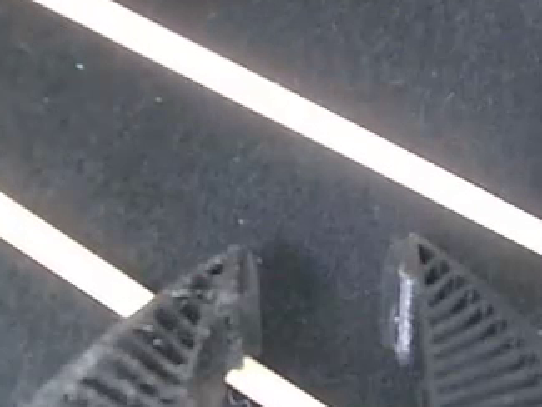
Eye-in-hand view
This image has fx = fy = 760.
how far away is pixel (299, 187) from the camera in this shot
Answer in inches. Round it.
Pixel (299, 187) sits about 5 inches away.
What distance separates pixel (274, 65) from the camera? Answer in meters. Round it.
0.13 meters, roughly.
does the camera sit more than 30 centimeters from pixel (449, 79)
No
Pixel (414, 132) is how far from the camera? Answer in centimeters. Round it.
Looks like 14 centimeters.
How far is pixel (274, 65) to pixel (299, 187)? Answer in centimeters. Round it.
Just about 2 centimeters.
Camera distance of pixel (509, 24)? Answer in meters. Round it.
0.14 meters.
